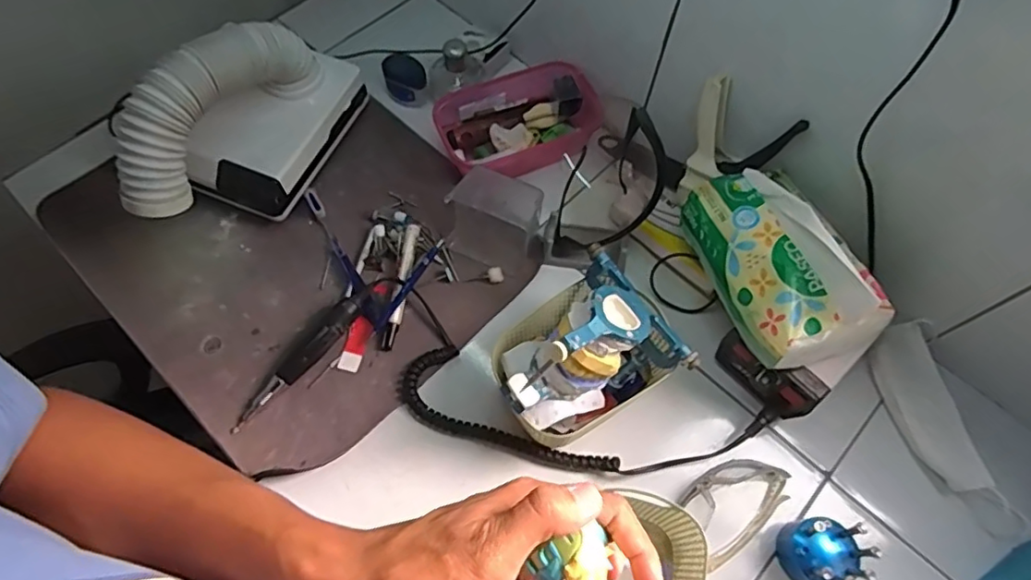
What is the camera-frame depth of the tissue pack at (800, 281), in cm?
56.0
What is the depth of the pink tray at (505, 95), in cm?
73.1
